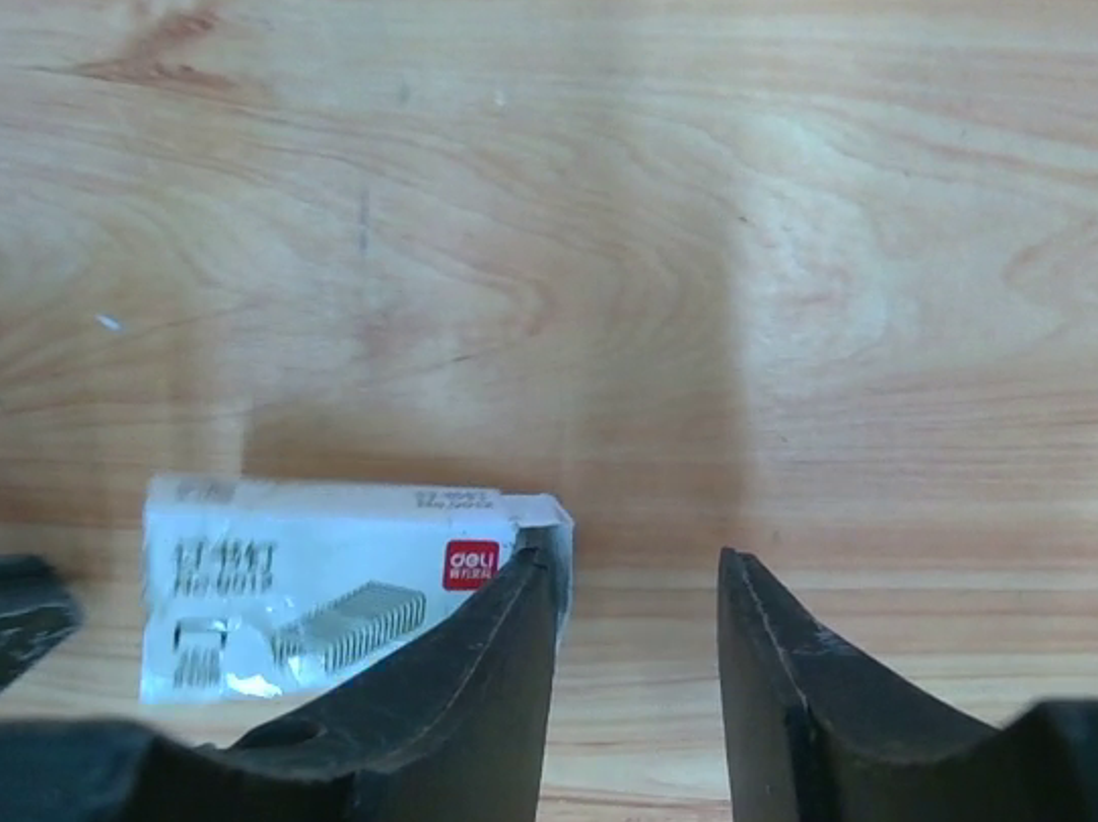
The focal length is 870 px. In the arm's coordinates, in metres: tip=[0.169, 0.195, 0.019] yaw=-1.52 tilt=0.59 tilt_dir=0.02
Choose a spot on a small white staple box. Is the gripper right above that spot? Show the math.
Small white staple box: at (301, 573)
Where the gripper would land: (604, 554)
Offset right in the image: about -0.048 m
Offset up in the image: about 0.005 m, after correcting for the viewing angle (in raw pixels, the point is below the landing spot)
Image right, in the arm's axes = (cos(yaw), sin(yaw)) = (cos(-1.52), sin(-1.52)) = (0.051, -0.999)
Image up, in the arm's axes = (-sin(yaw), cos(yaw)) = (0.999, 0.051)
Move = offset right * image right + offset up * image up = -0.048 * (0.051, -0.999) + 0.005 * (0.999, 0.051) = (0.003, 0.048) m
New position = tip + move = (0.169, 0.195) + (0.003, 0.048) = (0.172, 0.243) m
Length of the move = sqrt(0.003^2 + 0.048^2) = 0.048 m
Lined up (within 0.02 m)? 0.048 >= 0.02, so no
